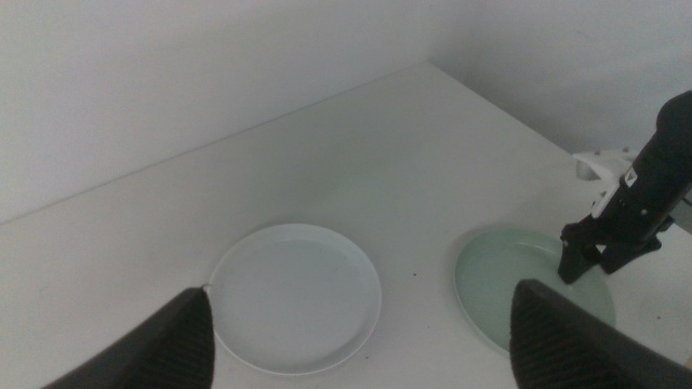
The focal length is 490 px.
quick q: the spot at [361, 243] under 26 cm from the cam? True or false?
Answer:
False.
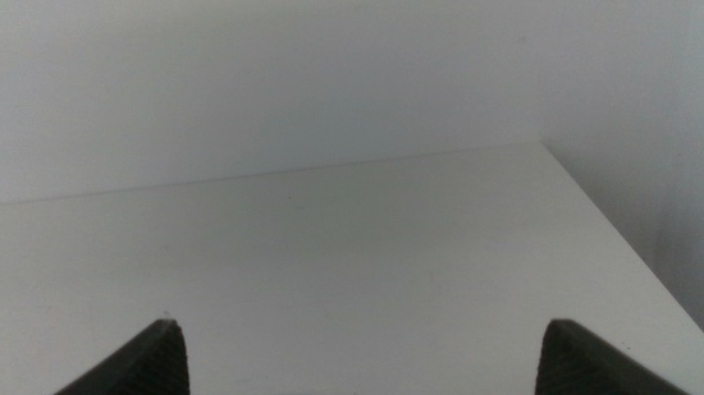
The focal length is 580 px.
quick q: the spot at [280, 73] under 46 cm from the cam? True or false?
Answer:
False.
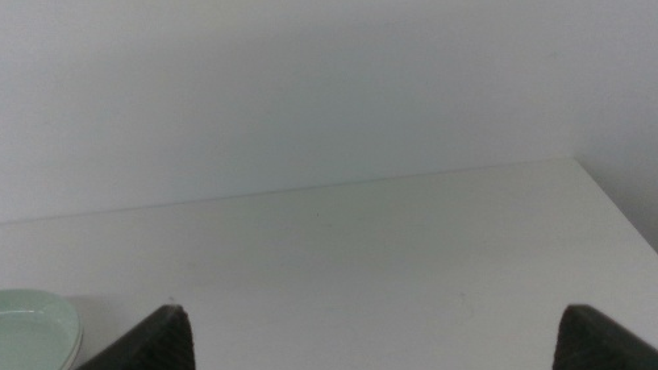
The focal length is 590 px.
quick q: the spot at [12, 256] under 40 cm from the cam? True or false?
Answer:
False.
